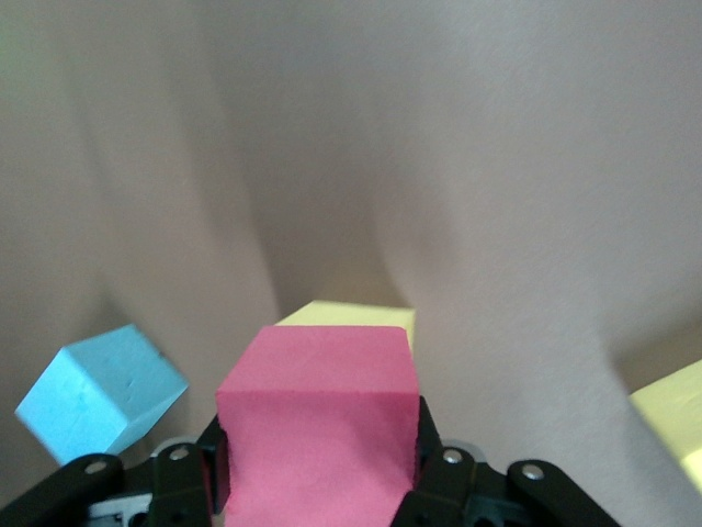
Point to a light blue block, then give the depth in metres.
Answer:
(99, 390), 0.249 metres

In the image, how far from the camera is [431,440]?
125mm

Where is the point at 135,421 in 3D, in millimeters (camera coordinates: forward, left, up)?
(251, 130, -91)

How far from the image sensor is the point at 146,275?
29.4 cm

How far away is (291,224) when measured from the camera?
26.1 cm

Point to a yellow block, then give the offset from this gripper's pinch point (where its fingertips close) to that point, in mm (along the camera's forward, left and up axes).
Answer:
[351, 314], offset (83, -9, 35)

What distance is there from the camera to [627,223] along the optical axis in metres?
0.213

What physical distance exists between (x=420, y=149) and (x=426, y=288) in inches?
3.06

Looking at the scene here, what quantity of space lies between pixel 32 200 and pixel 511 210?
13.14 inches

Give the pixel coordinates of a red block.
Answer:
(318, 429)

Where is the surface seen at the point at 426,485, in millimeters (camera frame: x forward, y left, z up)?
(97, -16, -50)

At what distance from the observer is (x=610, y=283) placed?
0.720 ft

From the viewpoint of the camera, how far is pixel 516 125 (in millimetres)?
221

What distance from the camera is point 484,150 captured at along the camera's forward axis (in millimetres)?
226

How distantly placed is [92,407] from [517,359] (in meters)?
0.248

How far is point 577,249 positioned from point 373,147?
12.3 cm

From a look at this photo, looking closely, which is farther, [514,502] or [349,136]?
[349,136]

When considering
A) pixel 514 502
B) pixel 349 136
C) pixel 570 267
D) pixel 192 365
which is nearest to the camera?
pixel 514 502

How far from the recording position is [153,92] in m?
0.274

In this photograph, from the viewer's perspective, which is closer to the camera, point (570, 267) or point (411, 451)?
point (411, 451)
